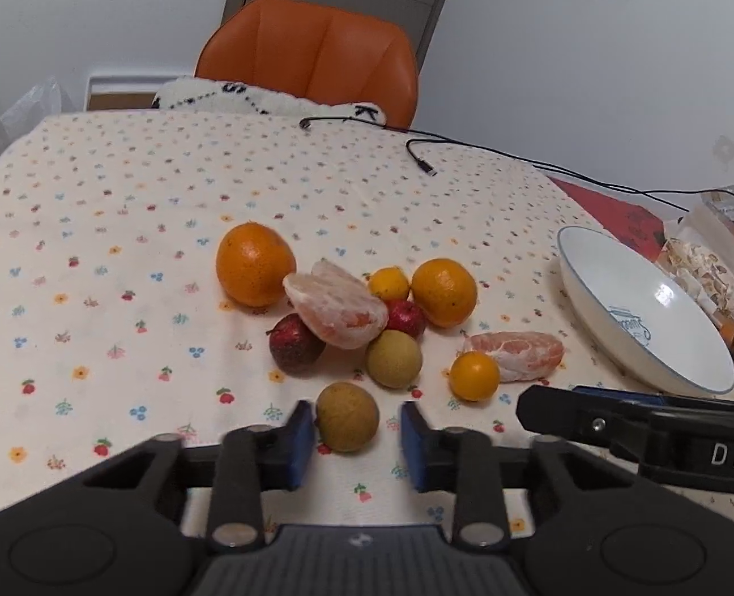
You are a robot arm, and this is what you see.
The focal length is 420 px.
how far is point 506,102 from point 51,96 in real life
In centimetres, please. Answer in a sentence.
In the real scene, point 51,96 and point 506,102 are separated by 155.8 centimetres, point to point.
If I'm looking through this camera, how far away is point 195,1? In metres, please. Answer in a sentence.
The camera sees point 195,1 at a depth of 1.167 metres.
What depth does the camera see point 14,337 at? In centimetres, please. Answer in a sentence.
The depth of point 14,337 is 14.4 centimetres.
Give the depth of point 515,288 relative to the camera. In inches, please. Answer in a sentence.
Along the camera's viewing axis, point 515,288 is 12.0 inches out.
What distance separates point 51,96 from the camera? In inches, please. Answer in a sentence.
Point 51,96 has a depth from the camera of 39.2 inches.
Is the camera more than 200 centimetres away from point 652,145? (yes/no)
no
